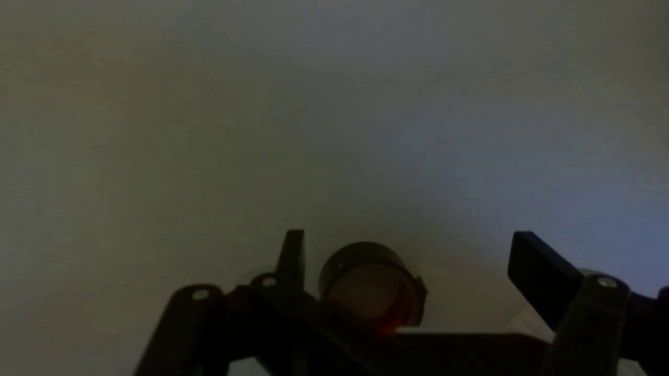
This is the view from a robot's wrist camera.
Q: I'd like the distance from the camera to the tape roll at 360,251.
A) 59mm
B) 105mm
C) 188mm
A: C
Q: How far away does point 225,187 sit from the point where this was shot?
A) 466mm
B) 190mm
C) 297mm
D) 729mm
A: B
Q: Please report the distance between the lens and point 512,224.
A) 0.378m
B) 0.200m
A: B
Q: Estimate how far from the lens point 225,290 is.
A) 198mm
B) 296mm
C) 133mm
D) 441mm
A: A
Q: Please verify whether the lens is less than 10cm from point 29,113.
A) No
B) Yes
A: A
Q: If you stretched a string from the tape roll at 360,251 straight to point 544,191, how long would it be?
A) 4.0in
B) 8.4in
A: A
